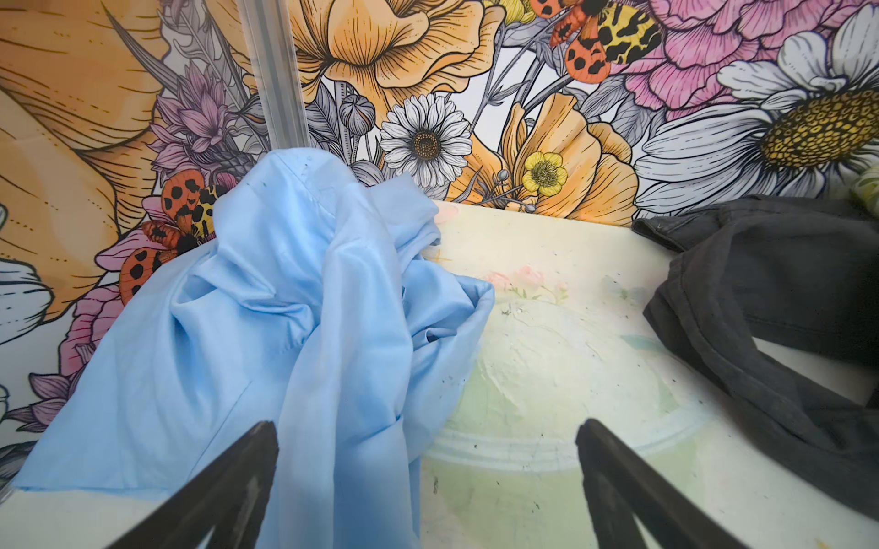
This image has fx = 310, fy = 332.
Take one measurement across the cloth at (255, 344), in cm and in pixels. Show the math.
Actual size ≈ 23.6 cm
Opposite edges: (127, 305), (456, 406)
Apparent size = √((456 − 127)² + (406 − 305)²) = 344 px
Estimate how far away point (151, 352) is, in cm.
16.4
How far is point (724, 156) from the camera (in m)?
0.372
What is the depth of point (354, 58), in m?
0.387
